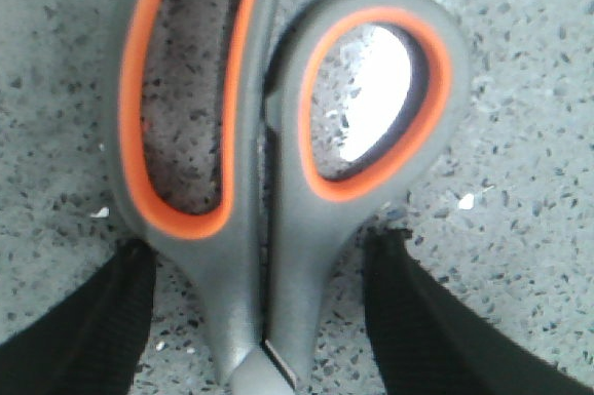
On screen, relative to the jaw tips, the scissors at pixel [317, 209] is higher.
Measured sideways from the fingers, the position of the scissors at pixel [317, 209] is 0.5 inches right.
